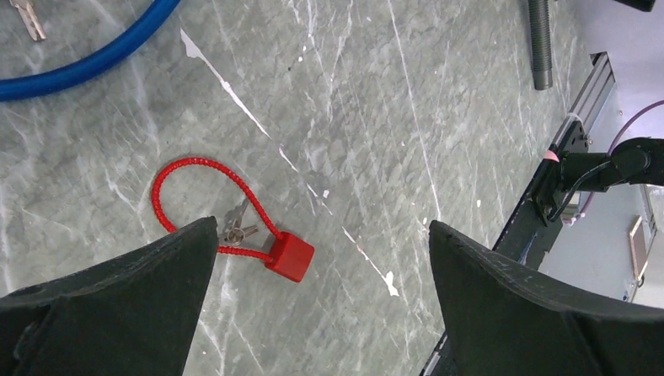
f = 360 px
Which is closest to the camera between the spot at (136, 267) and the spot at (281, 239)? Looks like the spot at (136, 267).
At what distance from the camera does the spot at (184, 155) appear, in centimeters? Roughly 26.8 centimetres.
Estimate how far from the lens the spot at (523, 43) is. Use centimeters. Close to 52.4 centimetres.
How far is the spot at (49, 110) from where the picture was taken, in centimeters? Its depth is about 22.1 centimetres.
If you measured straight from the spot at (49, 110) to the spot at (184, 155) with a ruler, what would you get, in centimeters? They're about 8.2 centimetres apart.
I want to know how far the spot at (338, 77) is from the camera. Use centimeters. 34.1 centimetres or so.
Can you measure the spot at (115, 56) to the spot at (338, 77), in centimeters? 18.3 centimetres
